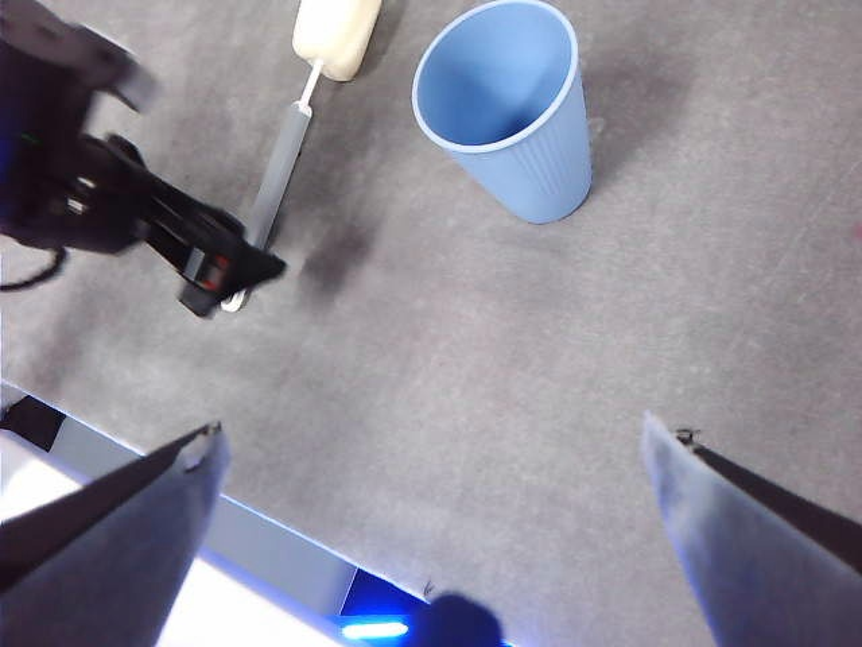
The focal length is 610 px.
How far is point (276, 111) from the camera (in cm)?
50.3
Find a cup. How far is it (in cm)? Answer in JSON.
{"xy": [504, 113], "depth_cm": 36.0}
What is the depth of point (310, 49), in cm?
45.5
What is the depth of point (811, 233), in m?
0.317
